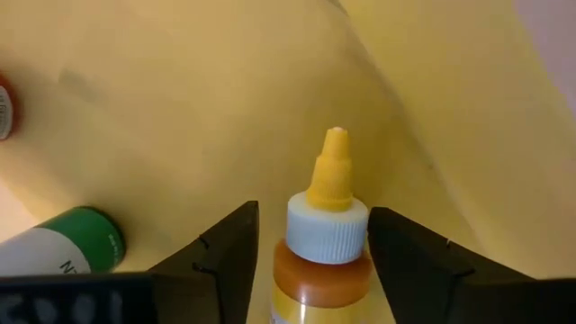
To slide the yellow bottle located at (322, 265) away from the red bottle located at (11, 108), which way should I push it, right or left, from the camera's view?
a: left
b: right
b
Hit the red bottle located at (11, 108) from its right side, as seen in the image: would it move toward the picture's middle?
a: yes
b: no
b
